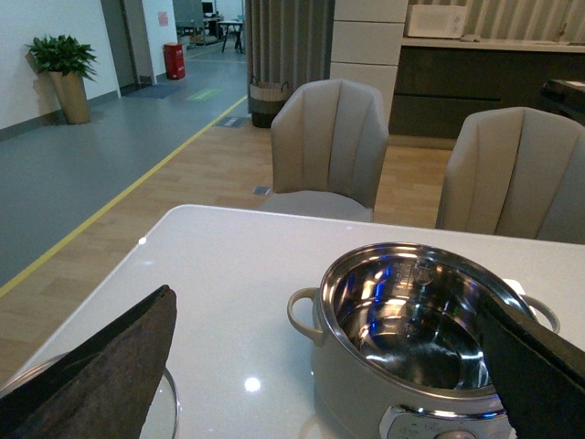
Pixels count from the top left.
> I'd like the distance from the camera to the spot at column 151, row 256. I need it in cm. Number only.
73.6
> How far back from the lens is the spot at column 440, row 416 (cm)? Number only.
31.5
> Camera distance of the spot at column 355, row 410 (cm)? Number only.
37.3
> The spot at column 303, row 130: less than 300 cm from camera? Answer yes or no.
Yes.
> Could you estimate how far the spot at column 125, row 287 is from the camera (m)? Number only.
0.657
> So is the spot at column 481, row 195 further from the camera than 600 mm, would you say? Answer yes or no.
Yes.
